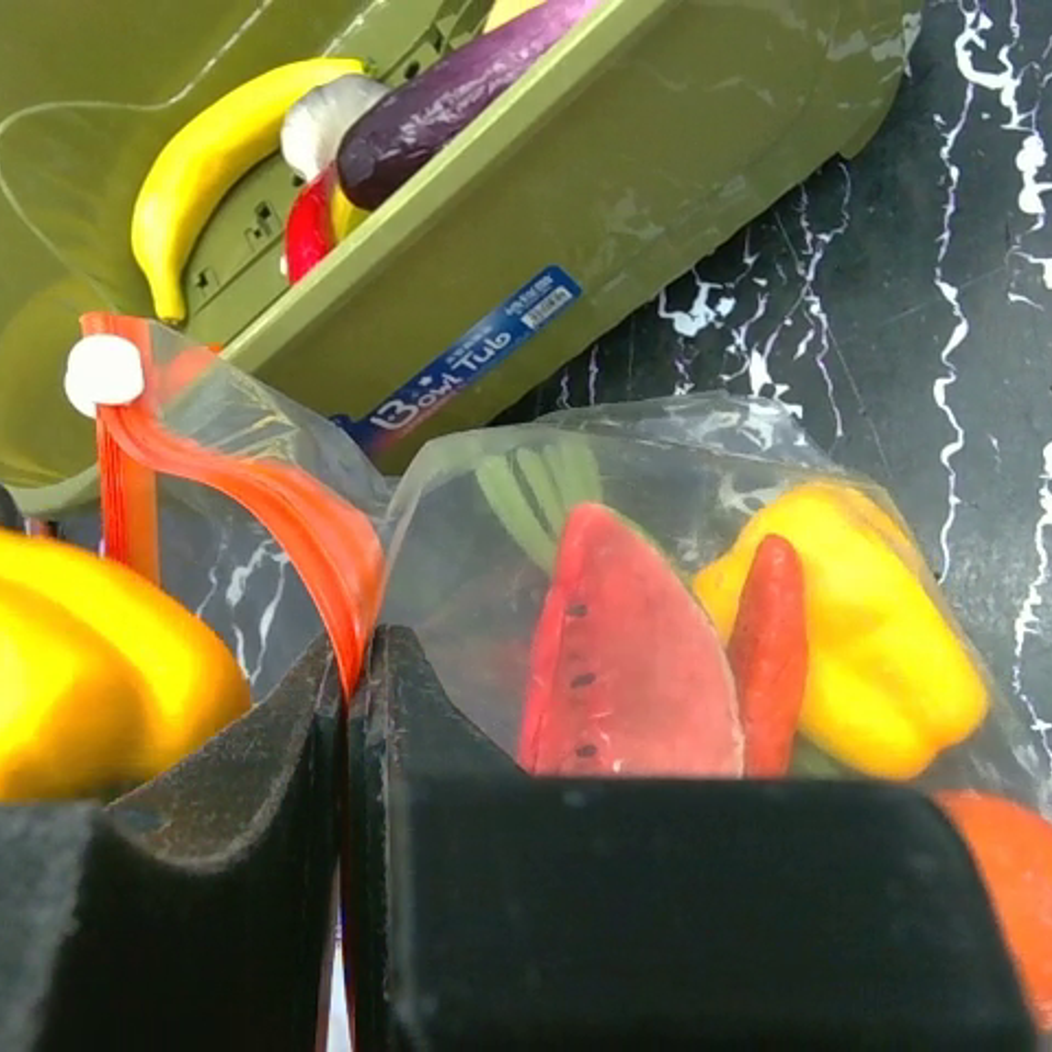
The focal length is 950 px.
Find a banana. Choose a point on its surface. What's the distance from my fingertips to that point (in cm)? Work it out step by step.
Where the fingertips would meet: at (355, 645), depth ~ 14.9 cm
Banana: at (224, 141), depth ~ 47.7 cm
Ahead = object depth - fingertip depth = 47.7 - 14.9 = 32.8 cm
Right of the fingertips ~ -8.5 cm
Down from the fingertips ~ -21.6 cm
Total distance = sqrt(ahead**2 + right**2 + down**2) = sqrt(32.8**2 + (-8.5)**2 + (-21.6)**2) = 40.2 cm
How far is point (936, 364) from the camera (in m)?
0.326
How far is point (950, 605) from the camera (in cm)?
30.6
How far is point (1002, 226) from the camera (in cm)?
32.3
